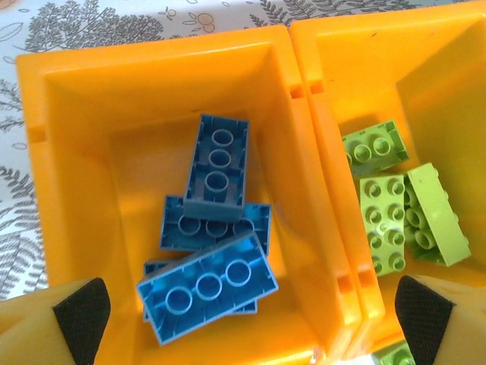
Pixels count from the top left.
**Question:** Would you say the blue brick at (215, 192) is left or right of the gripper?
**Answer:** left

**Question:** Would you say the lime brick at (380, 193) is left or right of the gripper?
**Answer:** right

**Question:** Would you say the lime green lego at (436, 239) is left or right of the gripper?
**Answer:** right

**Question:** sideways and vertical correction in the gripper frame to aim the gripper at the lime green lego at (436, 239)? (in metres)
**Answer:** 0.117 right, then 0.040 down

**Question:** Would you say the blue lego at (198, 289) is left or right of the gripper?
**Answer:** left

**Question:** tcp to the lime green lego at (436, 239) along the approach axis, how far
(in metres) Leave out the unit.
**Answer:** 0.080

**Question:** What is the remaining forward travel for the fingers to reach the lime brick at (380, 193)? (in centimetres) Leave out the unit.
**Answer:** 8.9

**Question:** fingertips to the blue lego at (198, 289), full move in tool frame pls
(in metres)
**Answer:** 0.025 left, then 0.038 down, then 0.038 forward

